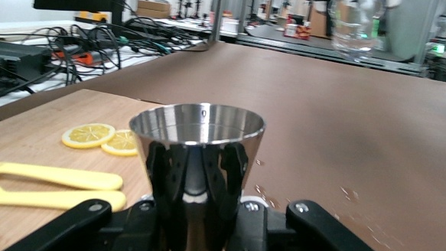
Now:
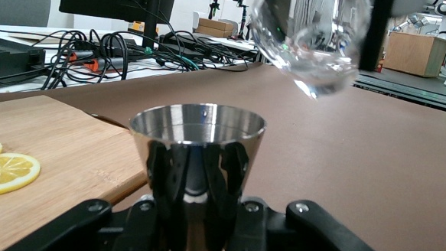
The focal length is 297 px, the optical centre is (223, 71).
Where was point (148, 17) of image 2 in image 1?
[114, 6]
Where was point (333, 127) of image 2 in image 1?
[298, 88]
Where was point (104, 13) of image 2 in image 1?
[73, 6]
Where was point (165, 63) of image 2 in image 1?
[139, 50]
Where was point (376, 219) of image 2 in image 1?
[349, 138]
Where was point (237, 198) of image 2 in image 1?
on the gripper
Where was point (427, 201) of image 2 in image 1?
[372, 125]
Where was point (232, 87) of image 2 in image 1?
[209, 65]
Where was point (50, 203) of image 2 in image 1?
hidden
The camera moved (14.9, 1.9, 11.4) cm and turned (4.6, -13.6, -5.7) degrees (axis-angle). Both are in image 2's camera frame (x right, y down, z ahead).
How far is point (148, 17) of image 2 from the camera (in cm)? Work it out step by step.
In image 1: (114, 6)
Lens distortion: small
With the camera's turn undone = (114, 6) rotated by (-4.6, 13.6, 5.7) degrees = (195, 27)
Disparity in x = 195 - 148 = 47 px
Pixels from centre = 195 - 223 = -28 px
Depth = (focal length · move right - pixels from centre · move ahead) / disparity = (297 · 14.9 - (-28) · 11.4) / 47 = (4425.3 - (-319.2)) / 47 = 4744.5 / 47 = 100.9 cm
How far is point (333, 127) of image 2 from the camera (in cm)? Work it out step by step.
In image 1: (298, 88)
Lens distortion: small
With the camera's turn undone = (298, 88) rotated by (-4.6, 13.6, 5.7) degrees = (377, 127)
Disparity in x = 377 - 333 = 44 px
Pixels from centre = 377 - 223 = 154 px
Depth = (focal length · move right - pixels from centre · move ahead) / disparity = (297 · 14.9 - 154 · 11.4) / 44 = (4425.3 - 1755.6) / 44 = 2669.7 / 44 = 60.7 cm
